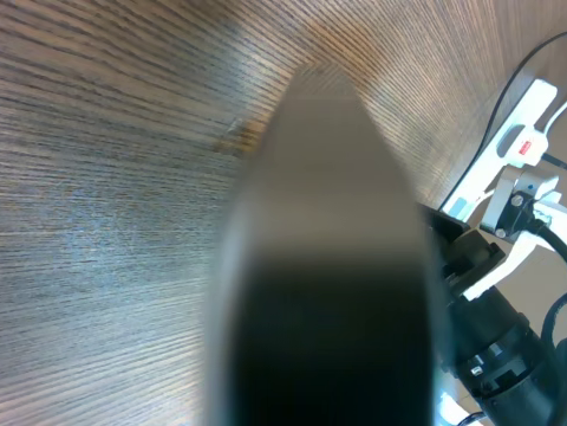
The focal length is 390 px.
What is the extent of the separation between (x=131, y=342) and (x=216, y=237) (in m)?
0.073

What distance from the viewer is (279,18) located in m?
0.148

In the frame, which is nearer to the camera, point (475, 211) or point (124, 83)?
point (124, 83)

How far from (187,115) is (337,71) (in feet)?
0.270

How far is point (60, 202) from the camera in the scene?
0.136 meters

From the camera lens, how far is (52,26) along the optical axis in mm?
104

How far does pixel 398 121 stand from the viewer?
26.7cm

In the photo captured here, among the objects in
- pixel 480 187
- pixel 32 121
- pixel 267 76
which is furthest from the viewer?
pixel 480 187

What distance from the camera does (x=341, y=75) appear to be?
7.57 inches

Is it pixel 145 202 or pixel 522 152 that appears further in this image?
pixel 522 152

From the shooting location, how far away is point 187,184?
16.8 centimetres

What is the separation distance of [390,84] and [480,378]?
0.185 metres

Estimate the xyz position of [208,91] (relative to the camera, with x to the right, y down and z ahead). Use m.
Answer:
(-0.028, -0.046, 0.147)

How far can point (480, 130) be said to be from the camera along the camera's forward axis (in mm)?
412

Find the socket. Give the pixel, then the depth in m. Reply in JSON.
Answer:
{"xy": [516, 124], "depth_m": 0.457}

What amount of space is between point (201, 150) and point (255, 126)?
0.028 m

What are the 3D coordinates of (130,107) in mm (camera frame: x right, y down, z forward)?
(-50, -35, 131)

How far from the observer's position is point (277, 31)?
151 millimetres
